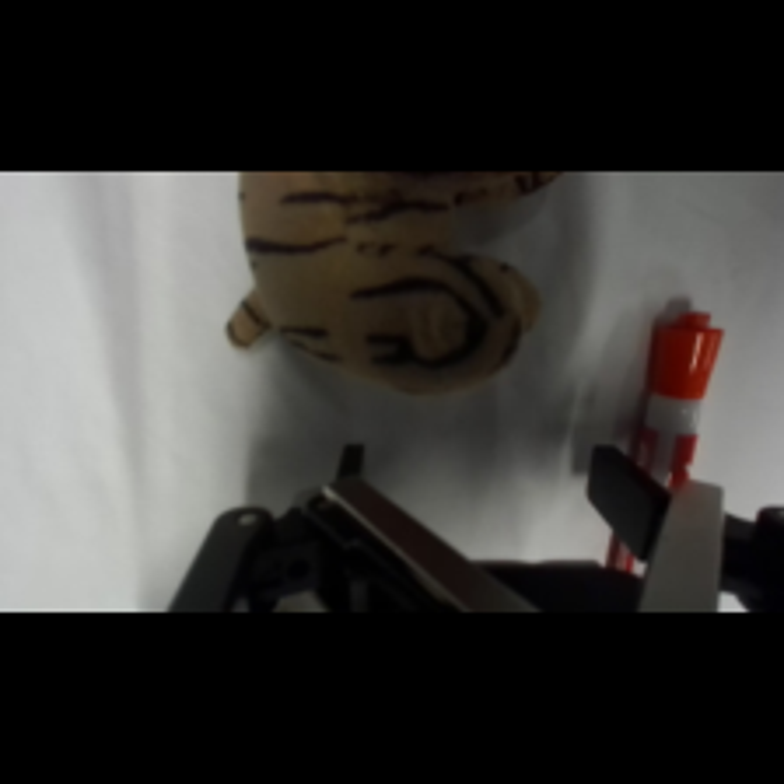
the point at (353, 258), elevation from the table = 60mm.
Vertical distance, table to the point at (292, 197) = 52mm.
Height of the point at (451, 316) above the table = 75mm.
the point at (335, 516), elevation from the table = 59mm.
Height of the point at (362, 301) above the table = 64mm.
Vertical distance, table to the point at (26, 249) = 0mm.
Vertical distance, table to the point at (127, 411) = 0mm.
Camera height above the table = 150mm.
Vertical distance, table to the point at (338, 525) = 62mm.
